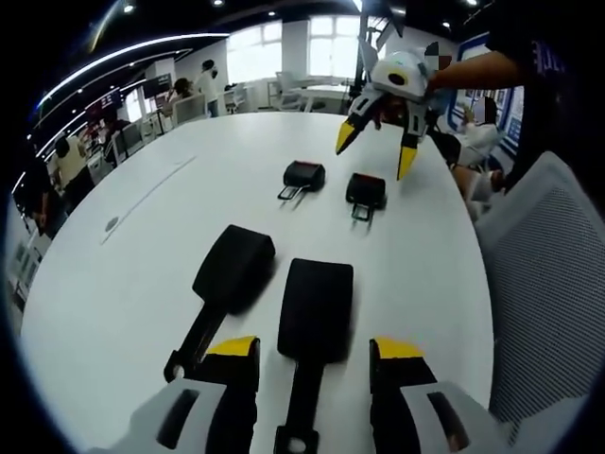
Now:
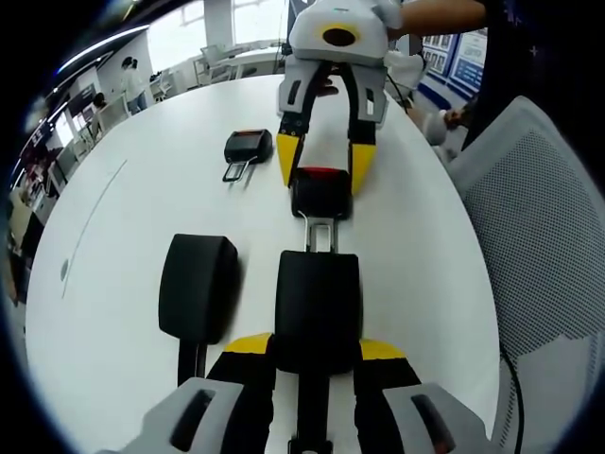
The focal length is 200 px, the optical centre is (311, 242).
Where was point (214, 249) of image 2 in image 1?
[258, 243]
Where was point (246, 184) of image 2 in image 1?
[296, 206]
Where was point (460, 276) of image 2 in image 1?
[464, 319]
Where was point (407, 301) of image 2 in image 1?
[408, 328]
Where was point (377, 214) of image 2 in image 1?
[399, 251]
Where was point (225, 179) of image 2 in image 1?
[280, 196]
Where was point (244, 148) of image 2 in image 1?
[300, 176]
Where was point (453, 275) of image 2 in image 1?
[457, 317]
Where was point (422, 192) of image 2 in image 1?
[445, 240]
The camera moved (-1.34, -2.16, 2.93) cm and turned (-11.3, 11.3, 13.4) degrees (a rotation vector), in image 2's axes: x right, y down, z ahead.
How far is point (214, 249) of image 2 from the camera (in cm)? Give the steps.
Match in image 1: (258, 243)
Lens distortion: too large to triangulate
Depth by eye ≈ 12.3 cm
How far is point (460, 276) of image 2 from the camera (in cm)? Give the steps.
Match in image 1: (464, 319)
Lens distortion: too large to triangulate
Depth by eye ≈ 14.9 cm
